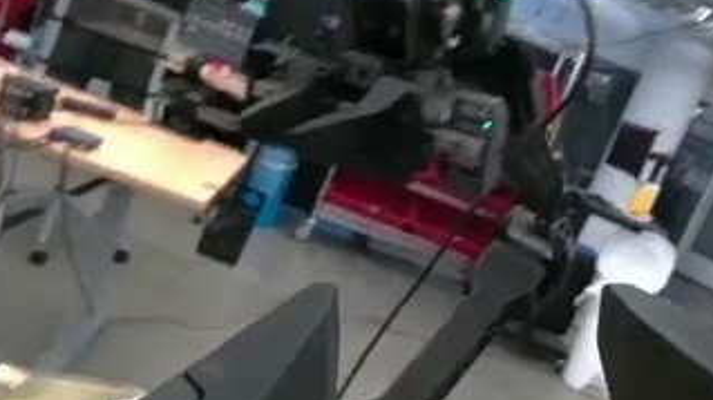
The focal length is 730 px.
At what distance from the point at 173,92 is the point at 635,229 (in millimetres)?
2438

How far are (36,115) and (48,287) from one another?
1057 millimetres

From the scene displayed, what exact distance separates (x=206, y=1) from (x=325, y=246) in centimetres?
169.2

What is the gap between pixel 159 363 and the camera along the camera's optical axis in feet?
8.73

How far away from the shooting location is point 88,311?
9.159 ft

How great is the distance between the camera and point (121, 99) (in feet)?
9.72

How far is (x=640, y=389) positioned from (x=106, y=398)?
1.975 feet

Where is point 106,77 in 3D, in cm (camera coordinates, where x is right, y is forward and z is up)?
(-102.0, 303.6, 50.4)

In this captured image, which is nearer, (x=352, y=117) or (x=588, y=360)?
(x=352, y=117)

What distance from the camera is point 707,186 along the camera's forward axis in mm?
4956

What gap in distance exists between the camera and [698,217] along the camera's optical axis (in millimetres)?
4980

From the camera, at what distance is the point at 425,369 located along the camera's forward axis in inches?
27.47

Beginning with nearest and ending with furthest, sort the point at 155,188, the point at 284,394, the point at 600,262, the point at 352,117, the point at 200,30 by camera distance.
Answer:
the point at 284,394
the point at 352,117
the point at 155,188
the point at 600,262
the point at 200,30

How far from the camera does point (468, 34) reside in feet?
1.55

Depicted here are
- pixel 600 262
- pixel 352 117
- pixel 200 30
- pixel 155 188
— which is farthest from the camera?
pixel 200 30

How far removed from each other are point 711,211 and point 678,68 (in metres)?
1.04

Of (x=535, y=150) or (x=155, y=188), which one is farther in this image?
(x=155, y=188)

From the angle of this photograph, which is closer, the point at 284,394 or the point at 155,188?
the point at 284,394

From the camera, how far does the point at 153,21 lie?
299.2 cm

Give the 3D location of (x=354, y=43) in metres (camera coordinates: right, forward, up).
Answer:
(-0.001, 0.461, 0.099)

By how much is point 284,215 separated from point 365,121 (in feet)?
13.54

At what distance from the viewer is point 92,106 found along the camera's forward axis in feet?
7.85

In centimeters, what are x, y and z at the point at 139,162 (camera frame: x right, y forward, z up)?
(-59.2, 203.4, 10.5)
